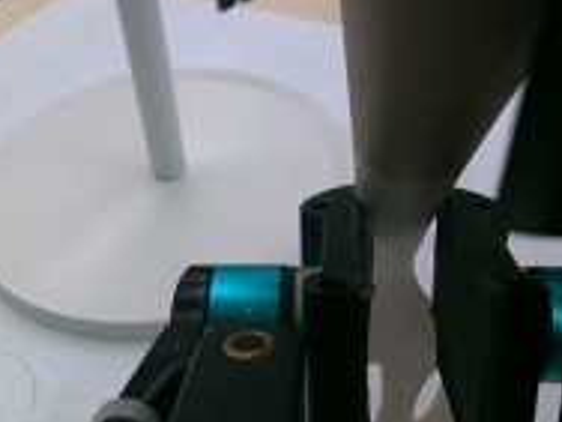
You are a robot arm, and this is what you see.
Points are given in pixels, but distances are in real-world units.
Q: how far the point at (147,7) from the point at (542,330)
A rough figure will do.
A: roughly 0.26 m
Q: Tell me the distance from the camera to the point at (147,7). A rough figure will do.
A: roughly 0.29 m
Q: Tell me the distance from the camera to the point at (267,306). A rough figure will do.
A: roughly 0.09 m
